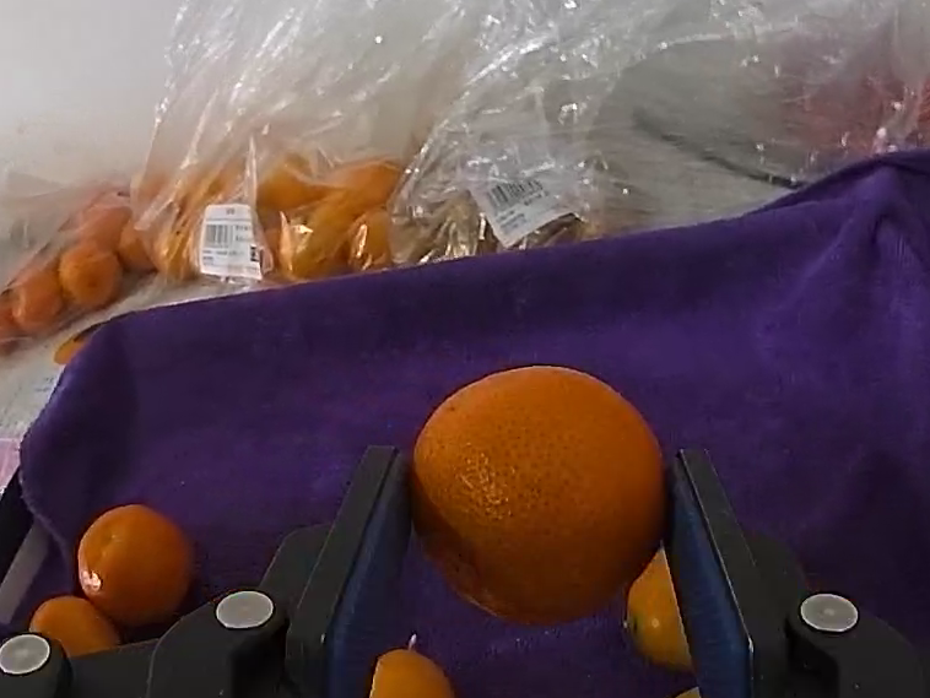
<question>Please report the distance between the lens and the larger orange at (539, 472).
A) 0.099 metres
B) 0.153 metres</question>
<answer>A</answer>
<question>Tell me the width of the larger orange at (539, 472) in the real world.
A) 0.025 metres
B) 0.050 metres
C) 0.035 metres</question>
<answer>C</answer>
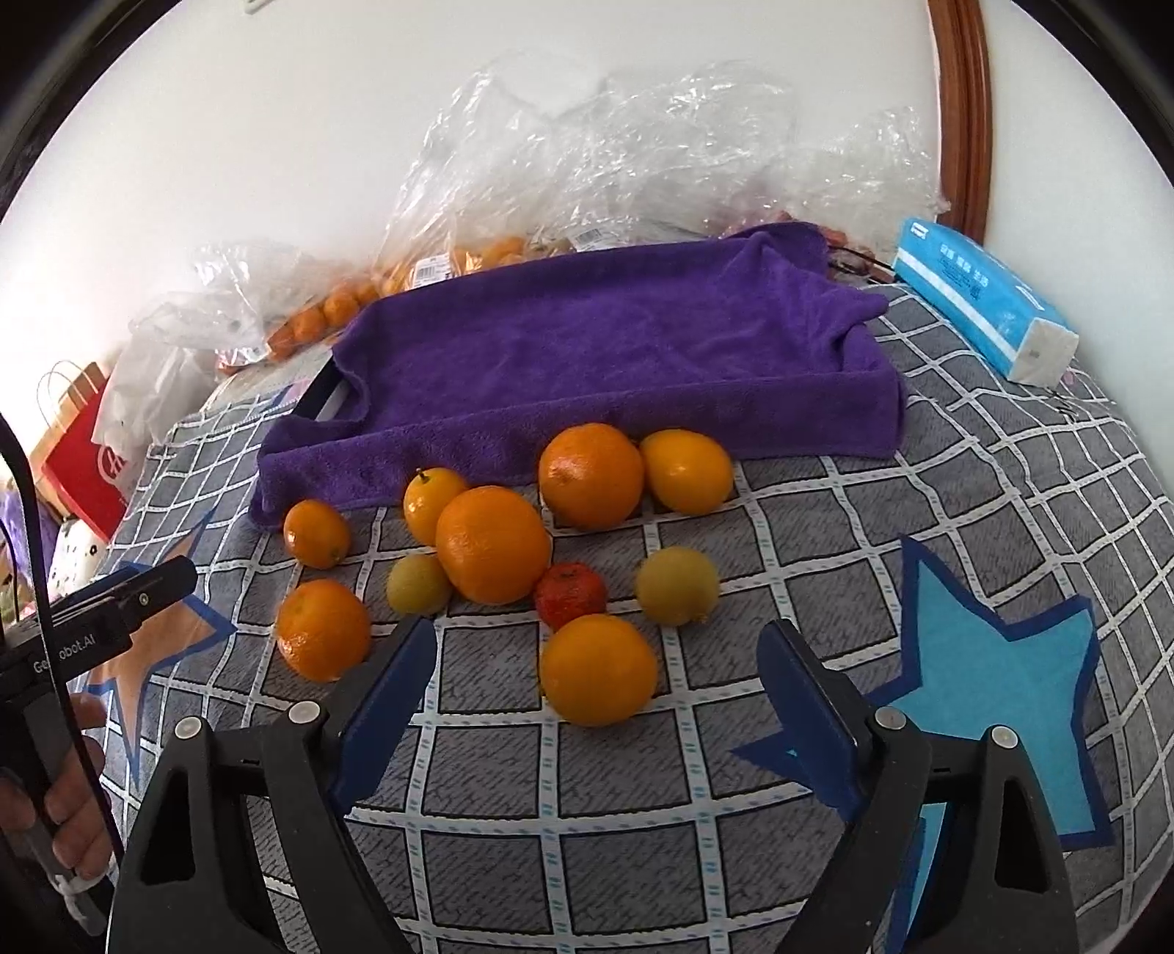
<question>Please report the distance between the lens and the yellow fruit at (679, 581).
A) 0.065 metres
B) 0.140 metres
C) 0.302 metres</question>
<answer>B</answer>
<question>Tell me the width of the yellow fruit at (679, 581) in the real world.
A) 0.027 metres
B) 0.017 metres</question>
<answer>A</answer>
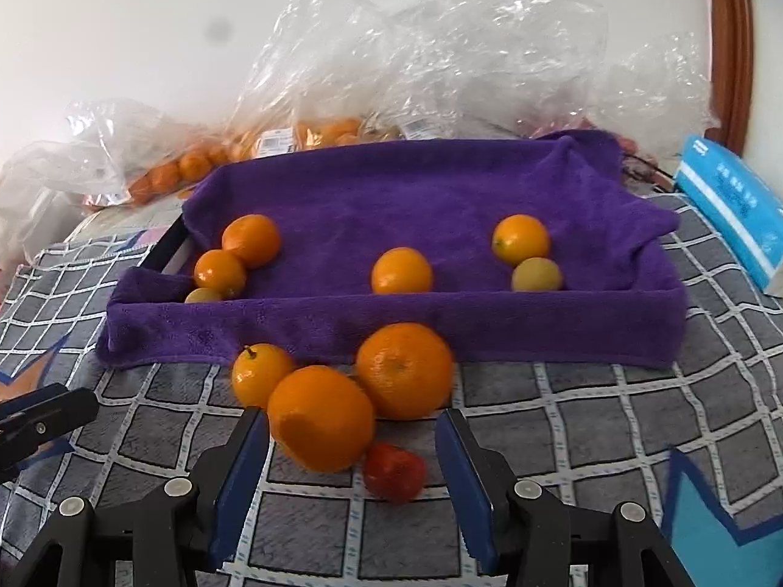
<question>Please report the distance between the lens and the purple towel at (342, 206).
A) 0.291 metres
B) 0.538 metres</question>
<answer>A</answer>
<question>Tell me the width of the large orange at (321, 418) in the real world.
A) 0.041 metres
B) 0.022 metres</question>
<answer>A</answer>
